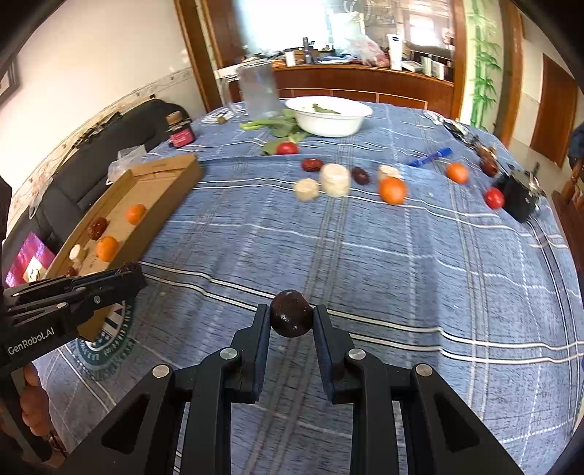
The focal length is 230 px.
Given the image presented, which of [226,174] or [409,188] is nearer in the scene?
[409,188]

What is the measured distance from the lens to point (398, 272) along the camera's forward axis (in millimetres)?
178

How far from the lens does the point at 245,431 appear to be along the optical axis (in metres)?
0.116

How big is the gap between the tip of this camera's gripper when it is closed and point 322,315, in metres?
0.028

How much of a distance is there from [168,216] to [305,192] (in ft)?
0.618

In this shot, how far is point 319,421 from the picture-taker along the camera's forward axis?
116 mm

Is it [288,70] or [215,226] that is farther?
[288,70]

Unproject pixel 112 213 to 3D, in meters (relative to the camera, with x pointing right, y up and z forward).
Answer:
(-0.335, 0.073, 0.325)

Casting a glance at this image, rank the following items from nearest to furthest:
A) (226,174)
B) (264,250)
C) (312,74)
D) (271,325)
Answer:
1. (271,325)
2. (264,250)
3. (226,174)
4. (312,74)

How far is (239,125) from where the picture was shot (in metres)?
0.443

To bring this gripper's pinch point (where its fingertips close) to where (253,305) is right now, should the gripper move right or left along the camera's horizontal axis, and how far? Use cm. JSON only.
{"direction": "left", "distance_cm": 3.0}

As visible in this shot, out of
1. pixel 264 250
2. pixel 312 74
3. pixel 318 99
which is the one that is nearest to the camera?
pixel 264 250

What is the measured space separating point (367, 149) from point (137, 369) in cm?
40.6

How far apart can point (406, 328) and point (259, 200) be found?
0.206 meters

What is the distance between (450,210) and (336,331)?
224 mm

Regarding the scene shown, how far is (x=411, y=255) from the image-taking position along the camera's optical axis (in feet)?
0.609

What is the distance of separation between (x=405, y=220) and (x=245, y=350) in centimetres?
20.5

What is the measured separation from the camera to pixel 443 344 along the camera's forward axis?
129mm

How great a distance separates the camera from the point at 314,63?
73.3 centimetres

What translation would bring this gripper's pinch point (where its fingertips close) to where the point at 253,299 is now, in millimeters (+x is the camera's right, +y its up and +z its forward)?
(-30, -3, 54)

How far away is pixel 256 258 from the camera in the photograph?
210mm

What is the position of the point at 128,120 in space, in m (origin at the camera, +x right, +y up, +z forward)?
(-0.909, 0.745, 0.864)

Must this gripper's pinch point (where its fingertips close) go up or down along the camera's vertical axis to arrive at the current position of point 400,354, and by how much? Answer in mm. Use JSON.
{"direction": "down", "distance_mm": 37}

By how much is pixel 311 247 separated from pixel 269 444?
0.558 ft

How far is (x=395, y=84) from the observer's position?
2.004ft

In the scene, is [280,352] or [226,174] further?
[226,174]

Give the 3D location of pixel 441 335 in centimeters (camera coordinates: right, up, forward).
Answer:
(11.6, -6.4, 13.3)
